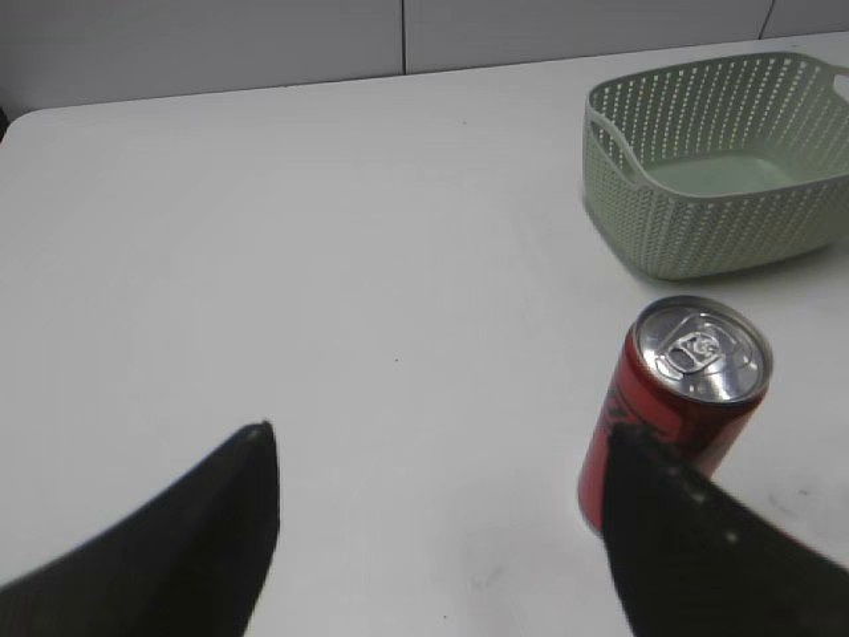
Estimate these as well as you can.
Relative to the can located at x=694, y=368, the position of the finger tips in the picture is lower.
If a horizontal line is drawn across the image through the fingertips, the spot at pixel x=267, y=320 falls above it.
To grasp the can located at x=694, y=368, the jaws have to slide right.
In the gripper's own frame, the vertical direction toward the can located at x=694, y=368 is down.
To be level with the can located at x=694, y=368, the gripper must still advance 12.8 centimetres.
